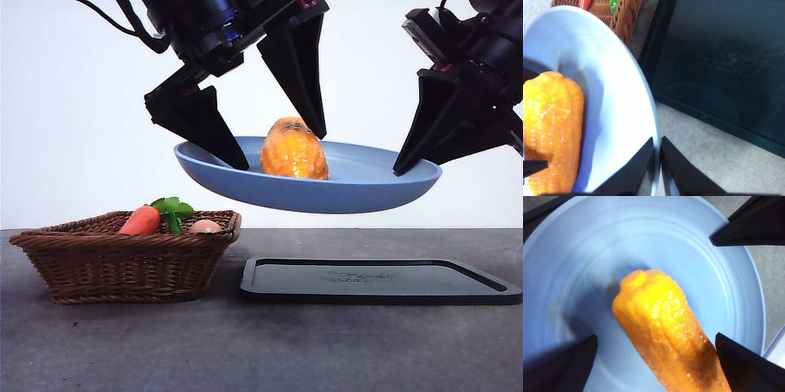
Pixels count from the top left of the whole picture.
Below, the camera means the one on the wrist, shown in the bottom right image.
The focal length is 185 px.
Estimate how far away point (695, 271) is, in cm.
19.1
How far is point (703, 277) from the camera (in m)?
0.195
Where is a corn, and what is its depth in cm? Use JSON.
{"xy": [662, 326], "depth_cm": 10.8}
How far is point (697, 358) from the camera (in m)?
0.115
